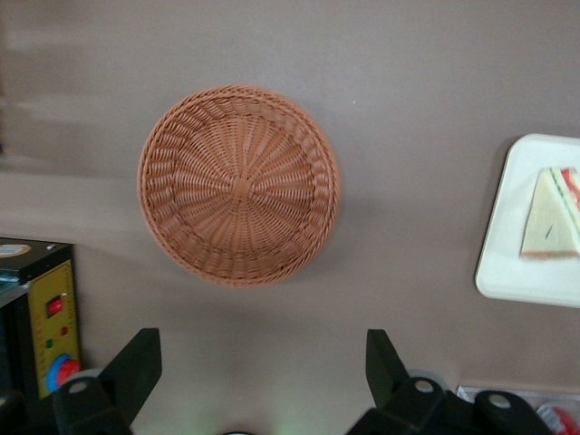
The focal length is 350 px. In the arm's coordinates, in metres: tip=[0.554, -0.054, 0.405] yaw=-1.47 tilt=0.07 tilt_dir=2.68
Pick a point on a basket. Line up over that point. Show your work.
Basket: pixel (238, 185)
Spot straight below the gripper: (292, 199)
Offset right in the picture ≈ -0.082 m
Offset up in the picture ≈ 0.023 m
Picture right, in the arm's axes = (cos(yaw), sin(yaw)) = (cos(-1.47), sin(-1.47)) = (0.101, -0.995)
Picture up, in the arm's axes = (-sin(yaw), cos(yaw)) = (0.995, 0.101)
Move = offset right × picture right + offset up × picture up = -0.082 × (0.101, -0.995) + 0.023 × (0.995, 0.101) = (0.015, 0.084) m
New position = tip + move = (0.554, -0.054) + (0.015, 0.084) = (0.569, 0.030) m
Length of the move = √(0.015² + 0.084²) = 0.085 m
Lined up before the move (within 0.02 m)? 0.085 ≥ 0.02, so no
